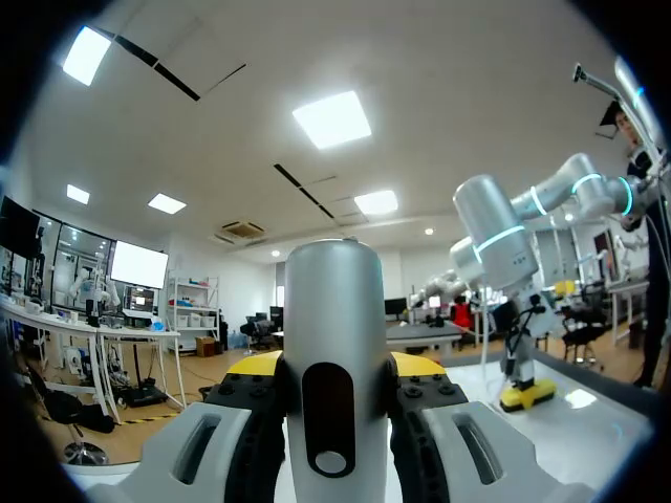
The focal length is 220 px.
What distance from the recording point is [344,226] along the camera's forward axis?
432.6cm

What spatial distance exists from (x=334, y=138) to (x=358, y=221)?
2.29 m

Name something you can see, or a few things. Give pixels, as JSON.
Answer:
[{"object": "probe", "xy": [336, 313]}]

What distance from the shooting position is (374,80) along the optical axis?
1378 millimetres

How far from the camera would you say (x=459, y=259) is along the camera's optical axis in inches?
18.12

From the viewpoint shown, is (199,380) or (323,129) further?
(199,380)

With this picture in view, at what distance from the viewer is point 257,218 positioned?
149.75 inches

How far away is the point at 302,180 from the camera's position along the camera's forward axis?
281.4cm

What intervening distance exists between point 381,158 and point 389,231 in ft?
7.15

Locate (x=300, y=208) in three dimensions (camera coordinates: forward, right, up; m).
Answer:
(3.565, -0.668, 0.848)

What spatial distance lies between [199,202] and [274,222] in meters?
1.47

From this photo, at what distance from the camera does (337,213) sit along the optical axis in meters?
3.81

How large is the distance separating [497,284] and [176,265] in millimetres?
5202

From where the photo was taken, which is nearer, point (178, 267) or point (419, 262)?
point (178, 267)

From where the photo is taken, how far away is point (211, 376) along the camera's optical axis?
7.890 ft

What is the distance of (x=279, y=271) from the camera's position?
627.5cm

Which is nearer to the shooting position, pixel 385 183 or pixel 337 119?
pixel 337 119

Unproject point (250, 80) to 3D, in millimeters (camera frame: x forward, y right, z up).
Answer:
(1254, -740, 1464)
